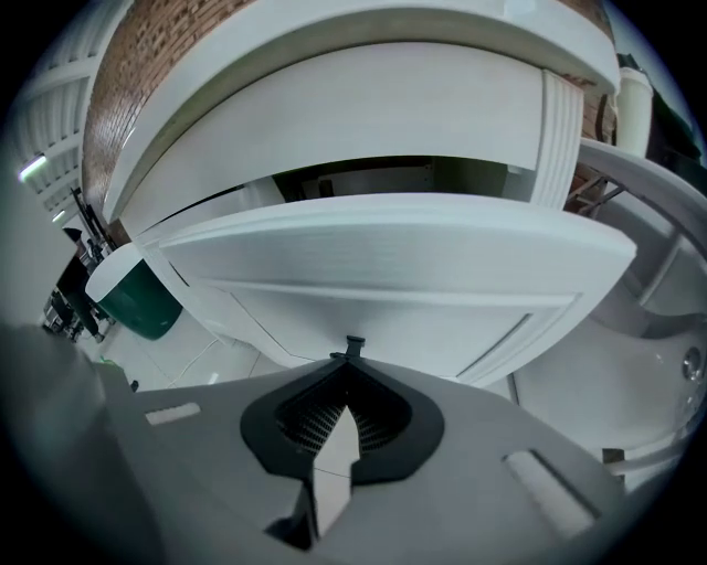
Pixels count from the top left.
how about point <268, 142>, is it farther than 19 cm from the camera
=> No
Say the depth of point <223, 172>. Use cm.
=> It's 14.1 cm away.
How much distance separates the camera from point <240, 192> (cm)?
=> Somewhere near 16.4 cm.
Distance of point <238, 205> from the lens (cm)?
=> About 17.6 cm from the camera.
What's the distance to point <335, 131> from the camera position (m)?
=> 0.106 m or so.
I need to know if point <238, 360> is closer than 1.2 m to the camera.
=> Yes
